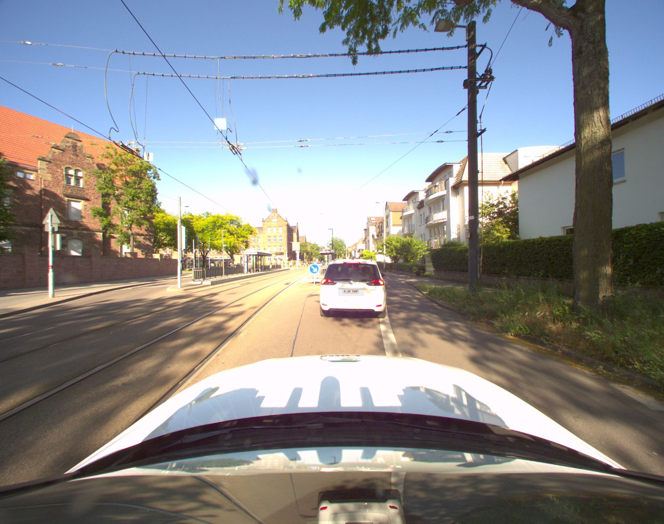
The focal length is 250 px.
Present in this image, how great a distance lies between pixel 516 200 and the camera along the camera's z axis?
64.5 feet

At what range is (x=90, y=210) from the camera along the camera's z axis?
31.8 metres

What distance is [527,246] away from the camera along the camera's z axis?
10.1m

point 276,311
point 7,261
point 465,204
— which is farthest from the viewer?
point 465,204

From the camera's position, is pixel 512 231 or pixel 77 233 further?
pixel 77 233

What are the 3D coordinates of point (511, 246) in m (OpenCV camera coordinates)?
(7.73, -0.64, 10.99)

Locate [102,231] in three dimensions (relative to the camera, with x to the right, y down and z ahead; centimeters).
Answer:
(-3087, -374, 3271)

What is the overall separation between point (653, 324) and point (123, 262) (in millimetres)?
32129

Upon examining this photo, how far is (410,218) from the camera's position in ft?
121

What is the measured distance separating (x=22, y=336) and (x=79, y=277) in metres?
18.1

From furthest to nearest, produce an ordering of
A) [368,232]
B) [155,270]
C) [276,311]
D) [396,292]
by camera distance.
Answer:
[368,232], [155,270], [396,292], [276,311]

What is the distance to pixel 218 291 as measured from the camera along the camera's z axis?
47.0 ft

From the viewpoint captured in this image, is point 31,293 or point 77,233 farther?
point 77,233

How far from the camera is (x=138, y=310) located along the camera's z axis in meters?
8.64

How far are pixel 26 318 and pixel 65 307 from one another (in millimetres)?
1986

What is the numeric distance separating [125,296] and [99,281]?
491 inches

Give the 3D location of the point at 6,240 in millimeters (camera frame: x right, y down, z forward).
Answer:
(-21350, -1280, 16084)

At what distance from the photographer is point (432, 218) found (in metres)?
27.3

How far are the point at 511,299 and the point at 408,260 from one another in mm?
23614

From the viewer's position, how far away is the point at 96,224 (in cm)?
3229

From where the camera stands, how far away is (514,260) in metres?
10.8

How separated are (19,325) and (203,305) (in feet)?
14.4

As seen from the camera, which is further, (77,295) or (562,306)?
(77,295)
